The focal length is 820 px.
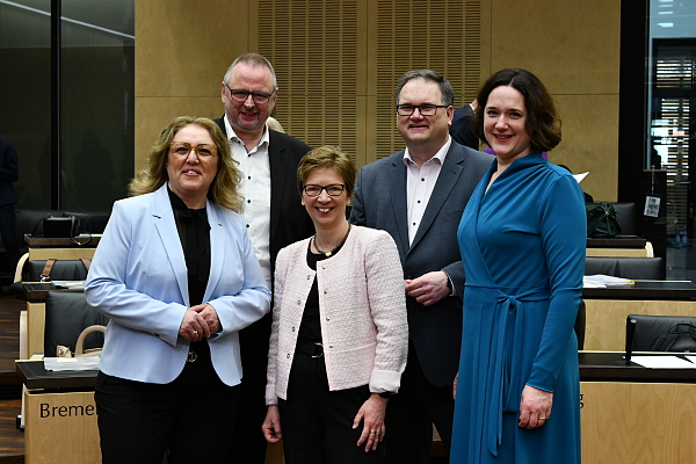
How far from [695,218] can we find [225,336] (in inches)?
303

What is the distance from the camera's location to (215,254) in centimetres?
264

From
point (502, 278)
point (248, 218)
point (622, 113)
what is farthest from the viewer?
point (622, 113)

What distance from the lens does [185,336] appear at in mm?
2523

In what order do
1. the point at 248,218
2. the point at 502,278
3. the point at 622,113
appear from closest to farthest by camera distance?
the point at 502,278 → the point at 248,218 → the point at 622,113

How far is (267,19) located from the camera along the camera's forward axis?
10.2 metres

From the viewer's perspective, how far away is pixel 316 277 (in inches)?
104

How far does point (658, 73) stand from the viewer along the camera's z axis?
9.70 metres

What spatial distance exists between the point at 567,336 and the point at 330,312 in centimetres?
73

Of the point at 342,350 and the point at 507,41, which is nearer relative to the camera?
the point at 342,350

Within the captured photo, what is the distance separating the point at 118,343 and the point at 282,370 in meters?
0.51

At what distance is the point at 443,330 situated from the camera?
9.07 feet

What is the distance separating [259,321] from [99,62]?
8.91 metres

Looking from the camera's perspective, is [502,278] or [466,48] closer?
[502,278]

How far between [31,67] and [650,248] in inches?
326

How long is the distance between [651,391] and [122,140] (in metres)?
8.89

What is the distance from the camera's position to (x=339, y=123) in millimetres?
10172

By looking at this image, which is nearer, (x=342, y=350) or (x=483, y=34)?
(x=342, y=350)

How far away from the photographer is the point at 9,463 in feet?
13.6

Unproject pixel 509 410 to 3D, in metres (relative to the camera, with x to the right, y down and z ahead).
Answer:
(0.46, 0.50, 2.33)

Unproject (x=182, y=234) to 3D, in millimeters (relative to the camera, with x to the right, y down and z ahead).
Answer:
(-531, 9, 2643)

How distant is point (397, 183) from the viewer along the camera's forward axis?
293 cm

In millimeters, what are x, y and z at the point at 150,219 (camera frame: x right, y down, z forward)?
(-621, -38, 2584)
